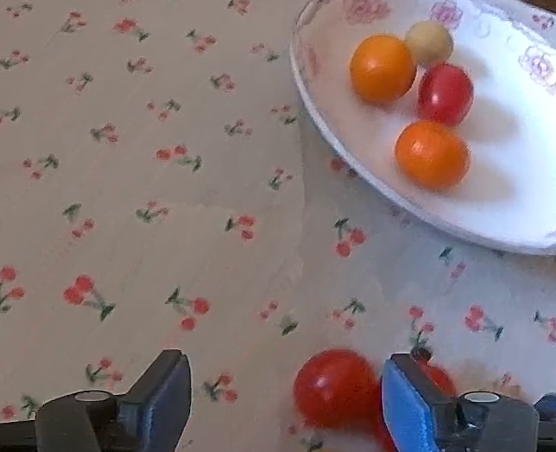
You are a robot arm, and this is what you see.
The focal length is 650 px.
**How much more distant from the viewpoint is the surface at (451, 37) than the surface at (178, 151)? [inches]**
approx. 2.5 inches

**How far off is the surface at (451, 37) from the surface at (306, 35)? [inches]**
approx. 3.6 inches

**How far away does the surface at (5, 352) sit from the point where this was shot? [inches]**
approx. 7.9 inches

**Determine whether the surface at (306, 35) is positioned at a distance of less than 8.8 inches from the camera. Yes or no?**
no

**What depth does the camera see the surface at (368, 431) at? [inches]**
approx. 8.8 inches

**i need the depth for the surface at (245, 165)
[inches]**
approx. 10.9 inches

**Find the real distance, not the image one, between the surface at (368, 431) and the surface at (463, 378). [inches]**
approx. 1.9 inches

